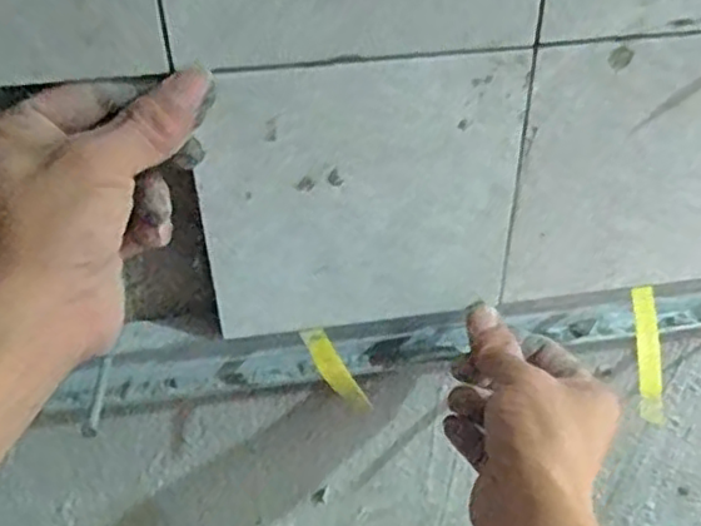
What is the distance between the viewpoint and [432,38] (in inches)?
12.28

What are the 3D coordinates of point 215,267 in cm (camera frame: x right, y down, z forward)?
(-6.4, 0.2, 37.2)

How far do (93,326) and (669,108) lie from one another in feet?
0.880

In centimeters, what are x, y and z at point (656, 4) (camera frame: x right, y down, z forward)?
(12.7, -10.8, 31.8)

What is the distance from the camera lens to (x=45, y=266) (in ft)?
0.863

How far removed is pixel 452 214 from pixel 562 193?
56mm

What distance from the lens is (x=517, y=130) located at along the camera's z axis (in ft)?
1.137

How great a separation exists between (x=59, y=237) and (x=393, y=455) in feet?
1.095

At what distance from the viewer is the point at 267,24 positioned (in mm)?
296

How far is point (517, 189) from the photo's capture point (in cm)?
37.0

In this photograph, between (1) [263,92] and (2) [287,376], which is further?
(2) [287,376]

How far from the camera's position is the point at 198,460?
507 millimetres

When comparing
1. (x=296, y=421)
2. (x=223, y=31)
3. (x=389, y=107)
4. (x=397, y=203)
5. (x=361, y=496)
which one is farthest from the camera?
(x=361, y=496)

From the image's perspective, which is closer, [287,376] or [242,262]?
[242,262]

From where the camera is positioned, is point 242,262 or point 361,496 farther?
point 361,496

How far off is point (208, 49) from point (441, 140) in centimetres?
11.0

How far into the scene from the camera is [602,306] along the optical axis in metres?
0.469

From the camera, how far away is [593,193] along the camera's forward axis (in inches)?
14.92

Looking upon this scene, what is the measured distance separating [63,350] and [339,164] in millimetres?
141

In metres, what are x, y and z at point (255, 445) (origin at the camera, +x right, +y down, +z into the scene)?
(-0.062, 0.120, 0.509)

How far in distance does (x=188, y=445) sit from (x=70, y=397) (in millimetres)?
87

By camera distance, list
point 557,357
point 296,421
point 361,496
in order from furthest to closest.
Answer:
point 361,496
point 296,421
point 557,357

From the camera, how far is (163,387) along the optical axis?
1.451ft
